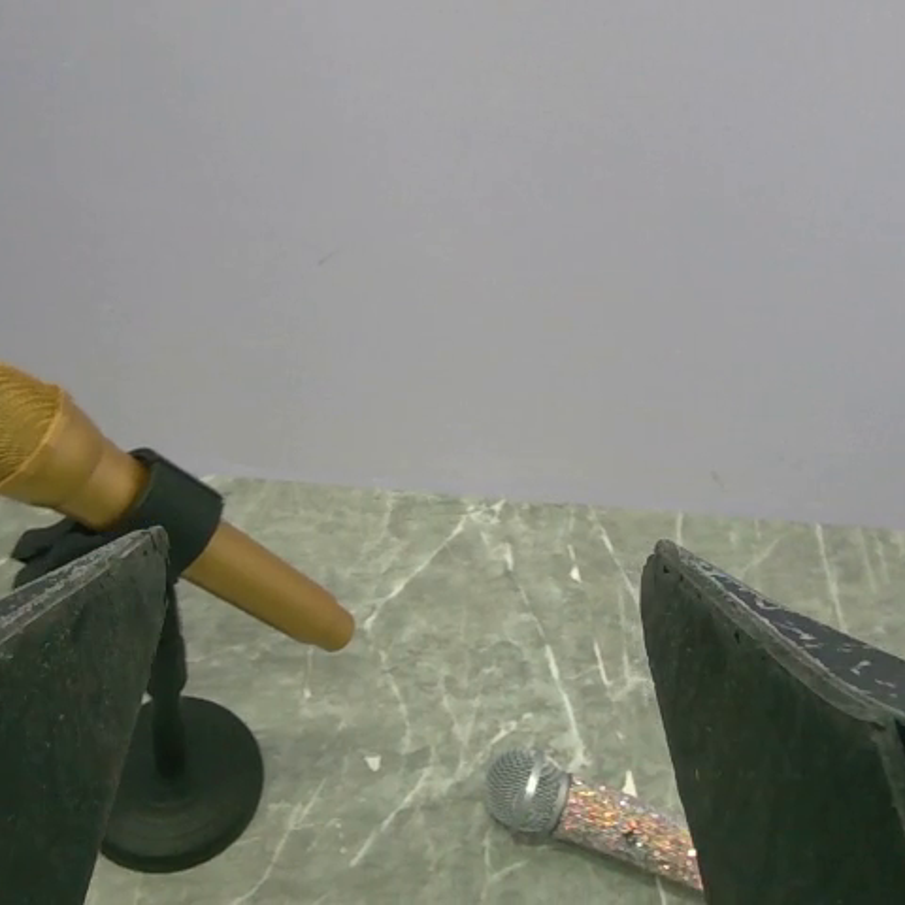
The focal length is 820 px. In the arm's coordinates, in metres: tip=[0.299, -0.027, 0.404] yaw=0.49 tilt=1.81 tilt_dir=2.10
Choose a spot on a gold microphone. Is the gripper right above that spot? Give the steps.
Gold microphone: at (91, 481)
Where the gripper would land: below the image
Error right in the image ≈ -0.112 m
Error up in the image ≈ 0.143 m
Image right, in the arm's axes = (cos(yaw), sin(yaw)) = (cos(0.49), sin(0.49)) = (0.882, 0.471)
Image up, in the arm's axes = (-sin(yaw), cos(yaw)) = (-0.471, 0.882)
Move = error right * image right + error up * image up = -0.112 * (0.882, 0.471) + 0.143 * (-0.471, 0.882) = (-0.166, 0.073) m
Target = tip + move = (0.299, -0.027) + (-0.166, 0.073) = (0.133, 0.046) m
Distance to move = sqrt((-0.166)^2 + 0.073^2) = 0.181 m
Lined up (within 0.02 m)? 0.181 >= 0.02, so no
